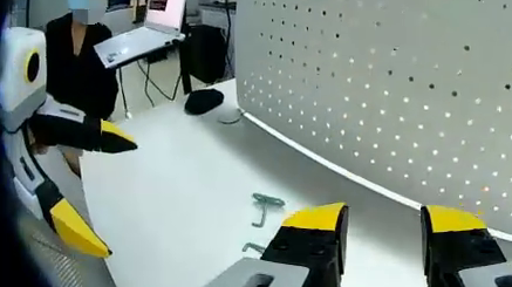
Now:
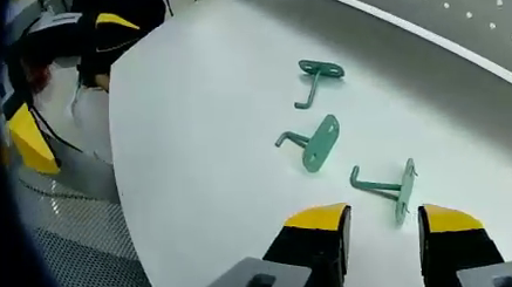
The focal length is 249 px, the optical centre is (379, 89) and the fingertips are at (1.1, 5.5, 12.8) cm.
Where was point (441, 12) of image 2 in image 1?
[376, 160]
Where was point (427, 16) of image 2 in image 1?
[361, 163]
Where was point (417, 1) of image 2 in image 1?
[354, 149]
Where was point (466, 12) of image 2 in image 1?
[405, 159]
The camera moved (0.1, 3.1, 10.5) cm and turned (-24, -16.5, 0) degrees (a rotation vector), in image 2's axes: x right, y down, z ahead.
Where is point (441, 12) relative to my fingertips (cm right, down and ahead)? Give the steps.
Match in image 1: (376, 160)
Lens distortion: too large to triangulate
Depth ≈ 24.5 cm
Right of the camera ≈ 6.4 cm
Down from the camera ≈ -8.1 cm
Offset = (right, down, depth) − fingertips = (6.4, -8.1, 24.5) − (1.1, 5.5, 12.8) = (5.3, -13.6, 11.7) cm
Between the fingers? no
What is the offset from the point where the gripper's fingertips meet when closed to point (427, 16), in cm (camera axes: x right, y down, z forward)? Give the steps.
Match in image 1: (361, 163)
Lens distortion: too large to triangulate
Depth ≈ 26.1 cm
Right of the camera ≈ 5.2 cm
Down from the camera ≈ -8.0 cm
Offset = (right, down, depth) − fingertips = (5.2, -8.0, 26.1) − (1.1, 5.5, 12.8) = (4.1, -13.5, 13.3) cm
Between the fingers? no
